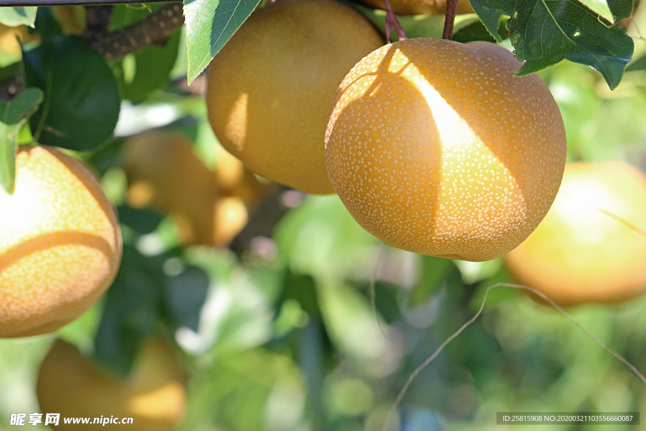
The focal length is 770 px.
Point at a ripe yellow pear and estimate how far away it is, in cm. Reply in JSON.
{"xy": [446, 149], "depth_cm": 27.9}
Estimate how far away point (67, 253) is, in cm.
33.7
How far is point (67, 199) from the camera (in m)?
0.340
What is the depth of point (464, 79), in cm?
28.6
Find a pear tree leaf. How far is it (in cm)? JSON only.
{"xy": [72, 93], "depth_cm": 38.4}
